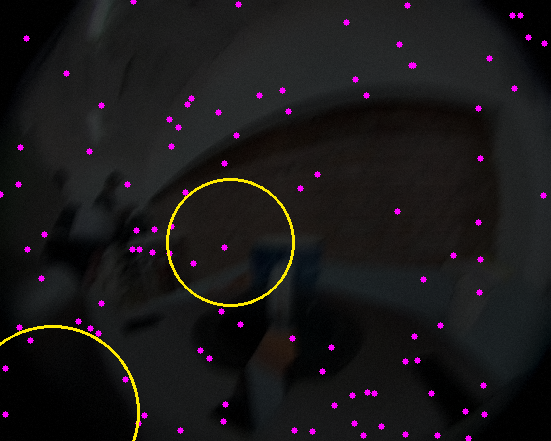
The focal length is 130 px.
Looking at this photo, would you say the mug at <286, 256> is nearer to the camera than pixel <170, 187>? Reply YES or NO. YES
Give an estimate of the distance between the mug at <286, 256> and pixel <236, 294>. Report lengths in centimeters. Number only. 5.1
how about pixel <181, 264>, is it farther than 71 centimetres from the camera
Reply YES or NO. YES
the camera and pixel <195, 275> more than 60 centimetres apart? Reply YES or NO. YES
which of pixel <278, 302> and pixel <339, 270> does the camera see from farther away pixel <339, 270>
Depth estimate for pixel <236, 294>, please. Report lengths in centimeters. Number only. 8.4
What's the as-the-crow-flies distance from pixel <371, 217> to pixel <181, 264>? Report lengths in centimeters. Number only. 204.6
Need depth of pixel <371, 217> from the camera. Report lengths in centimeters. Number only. 43.9
